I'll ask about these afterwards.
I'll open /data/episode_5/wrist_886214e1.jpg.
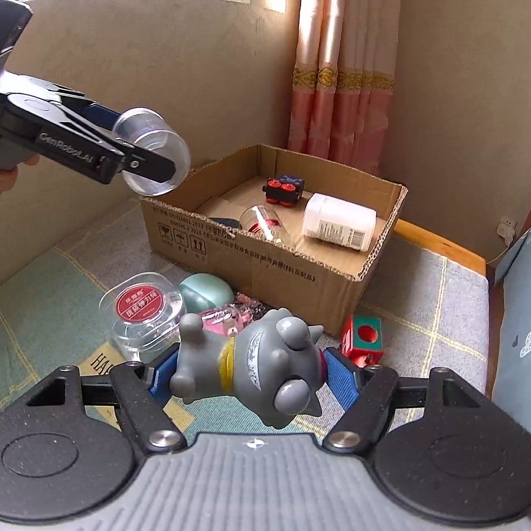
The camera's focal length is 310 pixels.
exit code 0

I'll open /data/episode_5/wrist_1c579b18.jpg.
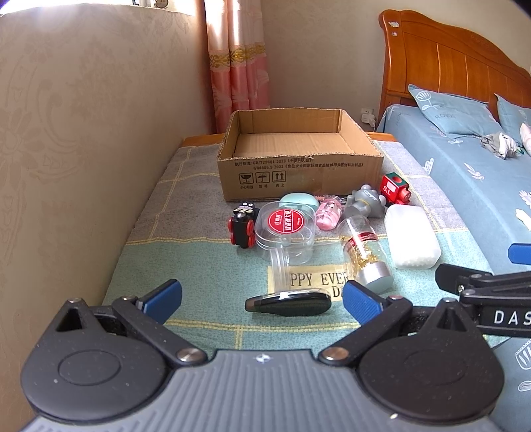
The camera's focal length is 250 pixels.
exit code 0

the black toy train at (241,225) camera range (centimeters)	30
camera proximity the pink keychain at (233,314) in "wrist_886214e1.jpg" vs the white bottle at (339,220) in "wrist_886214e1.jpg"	pink keychain
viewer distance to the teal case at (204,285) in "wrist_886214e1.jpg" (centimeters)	30
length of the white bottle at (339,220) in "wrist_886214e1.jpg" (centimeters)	8
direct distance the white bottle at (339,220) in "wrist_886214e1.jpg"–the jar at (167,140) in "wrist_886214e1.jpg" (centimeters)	21
